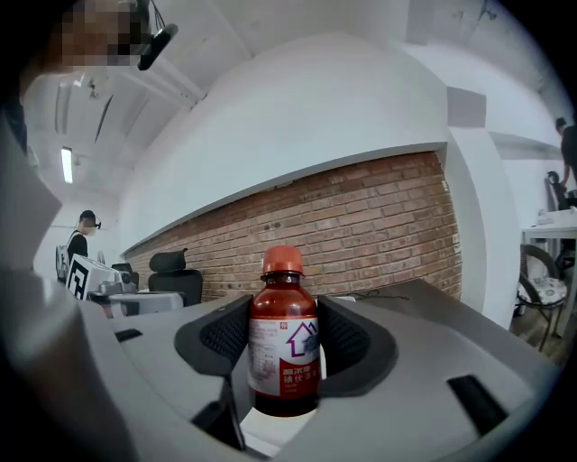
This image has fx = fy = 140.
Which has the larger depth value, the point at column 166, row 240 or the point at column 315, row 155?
The point at column 166, row 240.
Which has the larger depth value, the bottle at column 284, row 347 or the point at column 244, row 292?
The point at column 244, row 292.
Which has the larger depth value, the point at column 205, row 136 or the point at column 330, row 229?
The point at column 205, row 136.
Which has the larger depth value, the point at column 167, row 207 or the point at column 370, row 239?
The point at column 167, row 207.
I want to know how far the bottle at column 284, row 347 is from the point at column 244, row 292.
~93.9 centimeters.
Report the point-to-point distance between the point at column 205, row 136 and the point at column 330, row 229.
~120.9 centimeters.
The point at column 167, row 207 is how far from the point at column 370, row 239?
~164.9 centimeters.
